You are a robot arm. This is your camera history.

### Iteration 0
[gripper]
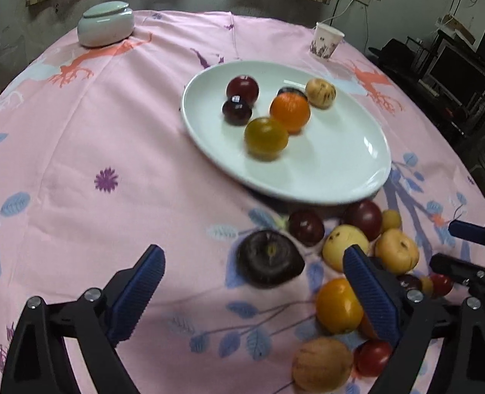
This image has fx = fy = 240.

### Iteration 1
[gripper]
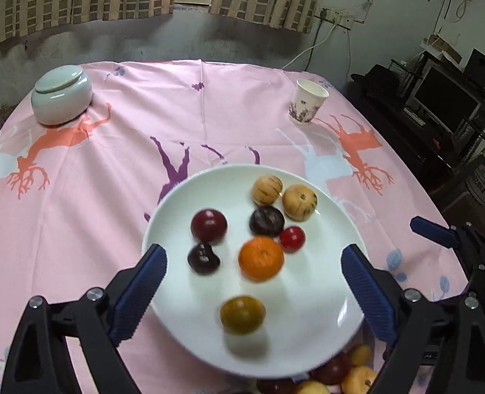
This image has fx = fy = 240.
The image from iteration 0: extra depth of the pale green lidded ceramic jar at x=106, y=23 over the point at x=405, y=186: 5.5 cm
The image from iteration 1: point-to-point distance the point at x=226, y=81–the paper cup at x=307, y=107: 21.6 cm
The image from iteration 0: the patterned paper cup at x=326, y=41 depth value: 41.9 cm
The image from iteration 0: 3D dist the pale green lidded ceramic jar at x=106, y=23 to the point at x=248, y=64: 32.8 cm
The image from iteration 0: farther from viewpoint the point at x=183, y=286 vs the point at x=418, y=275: the point at x=418, y=275
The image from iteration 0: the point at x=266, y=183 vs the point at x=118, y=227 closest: the point at x=118, y=227
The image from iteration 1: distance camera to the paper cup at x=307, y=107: 43.3 cm
